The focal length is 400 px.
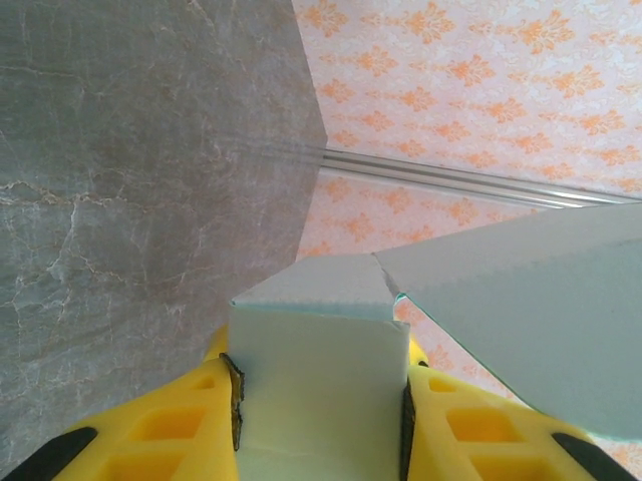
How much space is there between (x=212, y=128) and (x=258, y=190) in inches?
5.43

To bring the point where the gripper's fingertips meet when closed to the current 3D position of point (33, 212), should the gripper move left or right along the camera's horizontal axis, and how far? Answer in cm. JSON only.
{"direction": "left", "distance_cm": 14.4}

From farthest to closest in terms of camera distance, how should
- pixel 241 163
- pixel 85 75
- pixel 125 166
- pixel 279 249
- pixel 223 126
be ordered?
pixel 279 249, pixel 241 163, pixel 223 126, pixel 125 166, pixel 85 75

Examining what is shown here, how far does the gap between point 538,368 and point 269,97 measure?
0.439 m

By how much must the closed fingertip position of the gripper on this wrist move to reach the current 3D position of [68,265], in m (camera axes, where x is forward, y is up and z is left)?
(0.132, 0.021, 0.144)

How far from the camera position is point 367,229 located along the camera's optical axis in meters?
0.767

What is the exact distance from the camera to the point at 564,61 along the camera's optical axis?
45.0 cm

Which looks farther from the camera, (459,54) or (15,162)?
(459,54)

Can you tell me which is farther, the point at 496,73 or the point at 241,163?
the point at 496,73

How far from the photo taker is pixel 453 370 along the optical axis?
25.93 inches

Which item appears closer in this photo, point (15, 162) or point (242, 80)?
point (15, 162)

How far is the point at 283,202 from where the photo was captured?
0.585 meters

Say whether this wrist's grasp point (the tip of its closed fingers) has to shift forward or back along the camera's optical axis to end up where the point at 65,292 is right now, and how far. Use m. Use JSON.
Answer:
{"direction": "forward", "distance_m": 0.134}

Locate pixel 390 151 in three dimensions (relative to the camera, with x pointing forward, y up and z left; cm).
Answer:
(75.4, 17.1, -14.3)

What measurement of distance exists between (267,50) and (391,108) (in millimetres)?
264

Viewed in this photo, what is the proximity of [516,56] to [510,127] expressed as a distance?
14.8 centimetres

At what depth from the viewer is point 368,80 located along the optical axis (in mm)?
572

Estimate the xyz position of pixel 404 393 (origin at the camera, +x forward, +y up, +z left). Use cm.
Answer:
(7.7, -3.0, -1.7)

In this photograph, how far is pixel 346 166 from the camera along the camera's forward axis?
2.615 ft

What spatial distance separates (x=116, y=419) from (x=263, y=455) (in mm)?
29

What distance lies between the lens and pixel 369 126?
69.1cm

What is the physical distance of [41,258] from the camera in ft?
0.679

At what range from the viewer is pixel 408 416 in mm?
67

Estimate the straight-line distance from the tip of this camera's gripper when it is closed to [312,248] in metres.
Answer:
0.679

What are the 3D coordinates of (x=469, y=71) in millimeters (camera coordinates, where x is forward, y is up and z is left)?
(504, 219, -198)

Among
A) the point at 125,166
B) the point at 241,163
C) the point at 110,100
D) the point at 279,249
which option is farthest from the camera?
the point at 279,249

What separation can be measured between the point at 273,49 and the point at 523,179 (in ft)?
1.714
